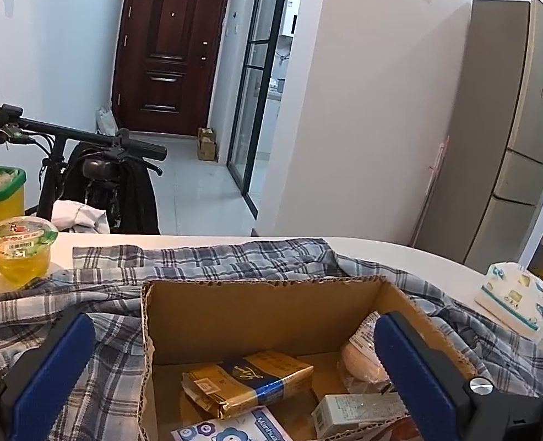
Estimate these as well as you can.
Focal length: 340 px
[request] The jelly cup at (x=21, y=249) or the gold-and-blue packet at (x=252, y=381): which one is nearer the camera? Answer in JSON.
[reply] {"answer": "gold-and-blue packet"}
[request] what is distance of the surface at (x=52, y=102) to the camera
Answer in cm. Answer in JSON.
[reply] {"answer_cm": 149.9}
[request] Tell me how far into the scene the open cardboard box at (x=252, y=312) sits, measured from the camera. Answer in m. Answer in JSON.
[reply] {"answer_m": 0.253}
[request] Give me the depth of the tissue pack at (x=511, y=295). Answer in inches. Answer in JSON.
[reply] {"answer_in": 16.8}
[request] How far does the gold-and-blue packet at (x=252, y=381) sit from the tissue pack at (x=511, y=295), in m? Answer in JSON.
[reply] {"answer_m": 0.443}
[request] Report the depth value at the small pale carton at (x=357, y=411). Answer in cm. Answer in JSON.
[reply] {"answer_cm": 21.8}
